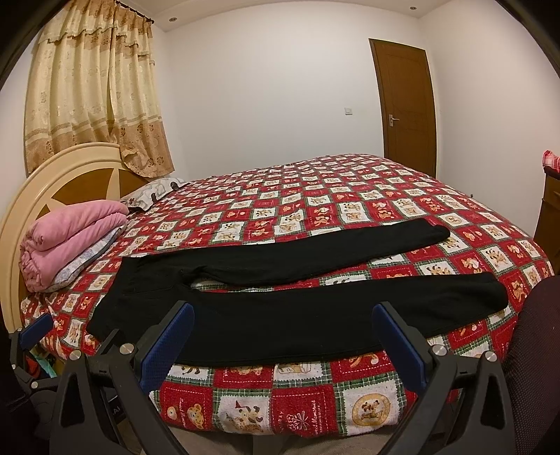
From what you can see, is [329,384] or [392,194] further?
[392,194]

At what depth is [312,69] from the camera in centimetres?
187.4

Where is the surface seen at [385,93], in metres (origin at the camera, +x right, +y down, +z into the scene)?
(1.275, -1.822, 1.967)

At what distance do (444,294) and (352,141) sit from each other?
2460 mm

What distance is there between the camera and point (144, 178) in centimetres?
147.1

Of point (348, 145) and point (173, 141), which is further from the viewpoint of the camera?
point (348, 145)

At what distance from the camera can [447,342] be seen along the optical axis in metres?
0.225

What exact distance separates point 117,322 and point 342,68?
289.0 centimetres

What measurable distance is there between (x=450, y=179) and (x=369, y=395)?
3.055m

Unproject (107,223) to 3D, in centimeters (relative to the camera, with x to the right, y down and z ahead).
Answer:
(-75.1, -7.7, 69.9)

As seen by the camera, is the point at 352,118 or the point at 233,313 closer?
the point at 233,313

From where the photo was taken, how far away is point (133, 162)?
4.252 ft

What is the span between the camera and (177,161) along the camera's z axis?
6.945ft

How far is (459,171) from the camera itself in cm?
190.9

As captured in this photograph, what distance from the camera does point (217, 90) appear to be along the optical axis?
1.917 metres

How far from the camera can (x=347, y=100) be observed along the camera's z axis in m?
2.063

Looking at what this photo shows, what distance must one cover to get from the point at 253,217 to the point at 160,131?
1.720m

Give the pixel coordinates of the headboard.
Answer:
(35, 182)
